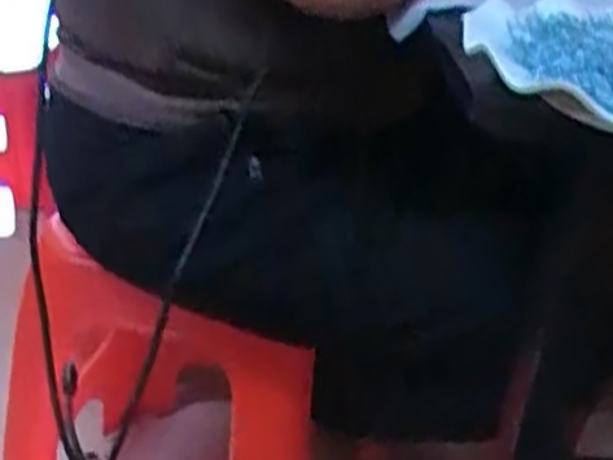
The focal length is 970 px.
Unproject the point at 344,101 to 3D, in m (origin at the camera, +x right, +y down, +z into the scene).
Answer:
(0.029, -0.098, 0.745)

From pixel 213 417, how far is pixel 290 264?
0.699 m

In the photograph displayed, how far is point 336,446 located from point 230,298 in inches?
8.39

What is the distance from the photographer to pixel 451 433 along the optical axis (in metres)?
0.902

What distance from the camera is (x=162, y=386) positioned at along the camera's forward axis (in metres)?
1.363

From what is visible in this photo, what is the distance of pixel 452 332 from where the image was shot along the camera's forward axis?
2.686ft

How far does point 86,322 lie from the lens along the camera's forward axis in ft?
3.082

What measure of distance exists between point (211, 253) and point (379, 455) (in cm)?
31.8

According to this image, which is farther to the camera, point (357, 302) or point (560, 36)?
point (357, 302)

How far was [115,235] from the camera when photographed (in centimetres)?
82.4

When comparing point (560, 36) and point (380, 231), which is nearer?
point (560, 36)

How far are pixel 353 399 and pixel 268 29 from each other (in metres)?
0.389

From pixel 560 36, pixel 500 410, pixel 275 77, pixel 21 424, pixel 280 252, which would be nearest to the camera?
pixel 560 36

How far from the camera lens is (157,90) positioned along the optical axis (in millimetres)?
780

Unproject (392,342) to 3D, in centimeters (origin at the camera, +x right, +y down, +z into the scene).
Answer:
(7.3, 9.6, 82.8)

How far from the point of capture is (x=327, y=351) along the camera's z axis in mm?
853

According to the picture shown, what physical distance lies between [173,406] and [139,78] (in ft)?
2.365

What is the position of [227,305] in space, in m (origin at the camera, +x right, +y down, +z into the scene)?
(-0.065, 0.062, 0.800)

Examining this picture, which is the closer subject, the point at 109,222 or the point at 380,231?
the point at 380,231

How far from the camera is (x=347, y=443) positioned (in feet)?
2.997

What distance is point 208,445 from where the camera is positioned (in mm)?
1461

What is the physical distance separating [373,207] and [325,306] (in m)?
0.128

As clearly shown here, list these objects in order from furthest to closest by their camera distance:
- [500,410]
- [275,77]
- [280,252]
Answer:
[500,410]
[280,252]
[275,77]
